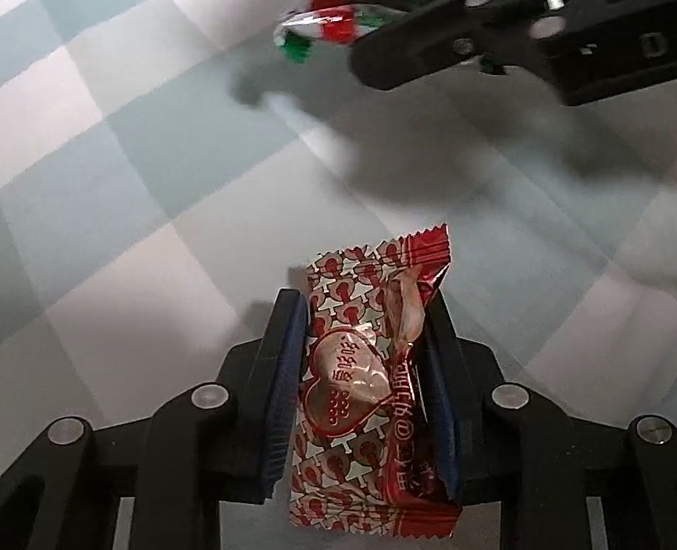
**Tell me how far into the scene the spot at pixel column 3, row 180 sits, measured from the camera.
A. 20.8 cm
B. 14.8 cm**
B.

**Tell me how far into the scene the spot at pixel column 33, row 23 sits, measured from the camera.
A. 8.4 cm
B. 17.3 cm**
B.

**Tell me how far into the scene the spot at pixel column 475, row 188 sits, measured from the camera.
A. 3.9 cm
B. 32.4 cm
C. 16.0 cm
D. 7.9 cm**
C.

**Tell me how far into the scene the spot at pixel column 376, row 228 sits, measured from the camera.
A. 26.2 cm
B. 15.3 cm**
B.

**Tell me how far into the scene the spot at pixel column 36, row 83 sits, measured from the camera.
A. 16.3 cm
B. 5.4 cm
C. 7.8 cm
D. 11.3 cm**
A.

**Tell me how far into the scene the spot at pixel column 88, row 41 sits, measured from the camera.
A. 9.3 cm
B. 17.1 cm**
B.

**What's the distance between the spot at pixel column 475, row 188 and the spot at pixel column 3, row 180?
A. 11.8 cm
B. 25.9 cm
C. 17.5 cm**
C.

